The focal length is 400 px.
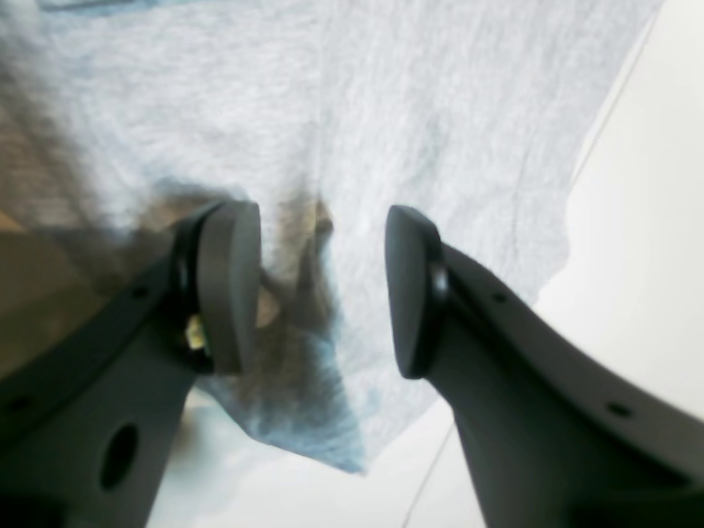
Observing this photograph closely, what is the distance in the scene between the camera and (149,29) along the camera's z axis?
11.5cm

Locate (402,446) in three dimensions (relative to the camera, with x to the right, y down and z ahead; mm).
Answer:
(23, 84, 188)

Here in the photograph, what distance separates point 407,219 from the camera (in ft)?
0.328

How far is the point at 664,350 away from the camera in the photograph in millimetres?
241

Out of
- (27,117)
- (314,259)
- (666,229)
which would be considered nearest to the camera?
(27,117)

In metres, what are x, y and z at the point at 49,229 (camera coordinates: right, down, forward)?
(-0.094, -0.011, 0.117)

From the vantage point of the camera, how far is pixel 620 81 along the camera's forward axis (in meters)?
0.185

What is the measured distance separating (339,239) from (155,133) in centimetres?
7.2

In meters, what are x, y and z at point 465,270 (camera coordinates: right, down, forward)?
(0.024, 0.001, 0.088)

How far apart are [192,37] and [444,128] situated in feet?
0.307

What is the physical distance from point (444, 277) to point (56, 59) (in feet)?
0.402

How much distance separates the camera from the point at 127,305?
0.246ft

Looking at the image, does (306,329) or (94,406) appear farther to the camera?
(306,329)

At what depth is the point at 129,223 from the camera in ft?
0.408

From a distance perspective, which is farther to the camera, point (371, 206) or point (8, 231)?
point (371, 206)

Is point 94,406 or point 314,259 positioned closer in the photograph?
point 94,406

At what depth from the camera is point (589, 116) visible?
18.3cm

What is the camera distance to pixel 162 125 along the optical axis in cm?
12.2

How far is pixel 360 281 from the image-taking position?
160 millimetres

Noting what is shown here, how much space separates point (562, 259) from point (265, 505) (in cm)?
17.3

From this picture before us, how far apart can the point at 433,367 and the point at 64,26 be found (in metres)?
0.136

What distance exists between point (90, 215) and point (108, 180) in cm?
1.3

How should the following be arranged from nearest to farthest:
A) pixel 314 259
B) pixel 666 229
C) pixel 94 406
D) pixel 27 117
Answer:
pixel 94 406, pixel 27 117, pixel 314 259, pixel 666 229
